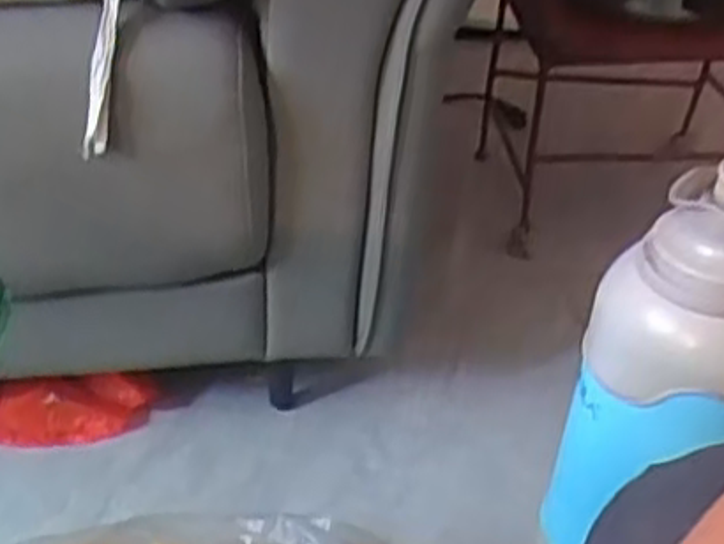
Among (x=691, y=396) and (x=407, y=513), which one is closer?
(x=691, y=396)

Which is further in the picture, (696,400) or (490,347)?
(490,347)

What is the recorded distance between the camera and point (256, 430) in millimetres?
1076

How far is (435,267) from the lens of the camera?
1.477 meters

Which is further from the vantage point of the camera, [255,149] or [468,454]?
[468,454]

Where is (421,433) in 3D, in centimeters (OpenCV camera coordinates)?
(6.0, 16.6, 108.3)

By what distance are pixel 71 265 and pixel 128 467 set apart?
25.9 cm

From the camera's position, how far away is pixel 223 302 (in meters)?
0.923

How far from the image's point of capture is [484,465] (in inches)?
41.30

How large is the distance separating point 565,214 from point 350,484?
21.93 inches

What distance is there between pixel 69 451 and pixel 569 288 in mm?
618

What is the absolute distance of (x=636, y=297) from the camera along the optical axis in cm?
76.9

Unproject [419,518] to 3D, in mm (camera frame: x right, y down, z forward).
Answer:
(54, 233, 988)

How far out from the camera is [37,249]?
831 mm

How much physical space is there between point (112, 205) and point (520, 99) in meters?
0.931

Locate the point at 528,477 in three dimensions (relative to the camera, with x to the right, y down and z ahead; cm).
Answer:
(16.3, 20.3, 104.6)

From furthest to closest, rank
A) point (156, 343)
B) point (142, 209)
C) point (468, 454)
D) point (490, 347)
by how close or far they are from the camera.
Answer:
point (490, 347) → point (468, 454) → point (156, 343) → point (142, 209)

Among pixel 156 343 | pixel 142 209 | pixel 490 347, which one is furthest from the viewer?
pixel 490 347

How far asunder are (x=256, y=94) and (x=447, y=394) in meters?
0.499

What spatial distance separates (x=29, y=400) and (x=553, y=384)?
0.570m

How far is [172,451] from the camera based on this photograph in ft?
3.390

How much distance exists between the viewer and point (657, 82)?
1691 millimetres

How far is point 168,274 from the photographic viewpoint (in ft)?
2.890
